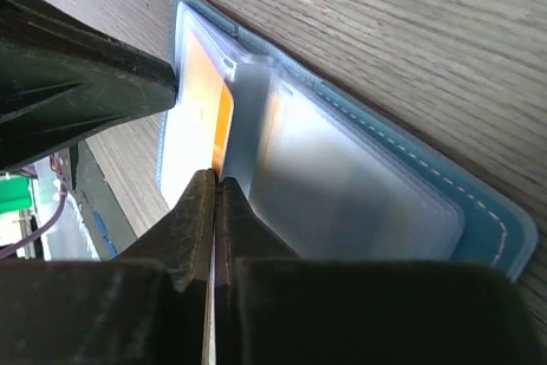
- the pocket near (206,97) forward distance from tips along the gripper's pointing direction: 2.6 centimeters
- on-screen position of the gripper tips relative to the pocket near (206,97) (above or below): below
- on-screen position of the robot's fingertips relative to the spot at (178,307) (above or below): above
